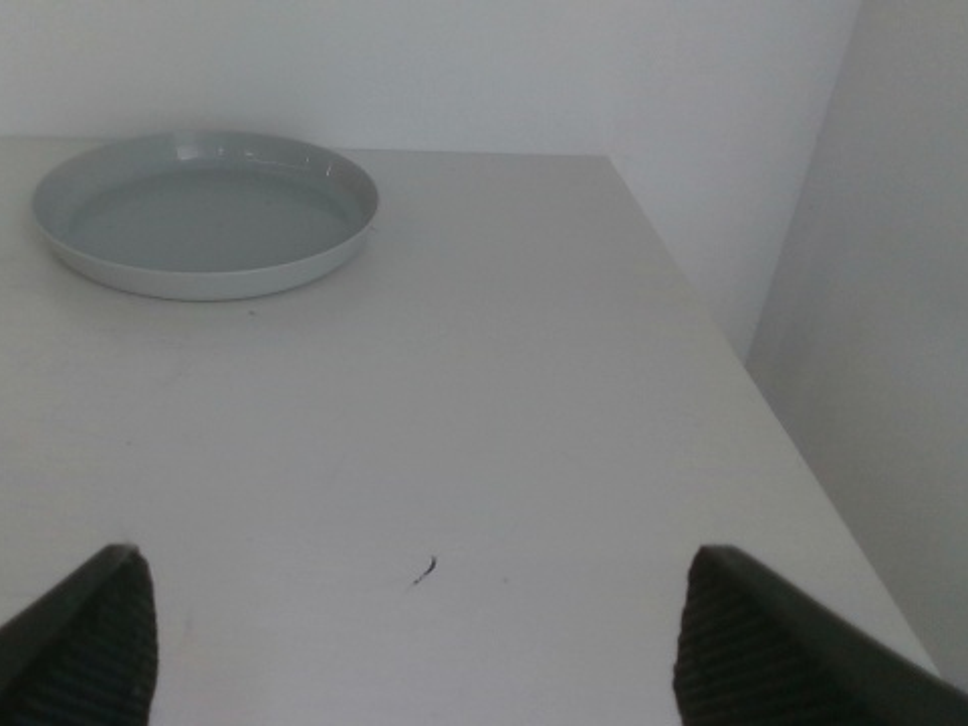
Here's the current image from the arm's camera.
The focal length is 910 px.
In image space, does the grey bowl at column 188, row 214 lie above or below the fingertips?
above
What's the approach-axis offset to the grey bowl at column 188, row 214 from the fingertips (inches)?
16.5 inches
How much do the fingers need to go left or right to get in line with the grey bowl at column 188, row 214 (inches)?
4.5 inches to the left
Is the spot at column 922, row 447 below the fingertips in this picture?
no
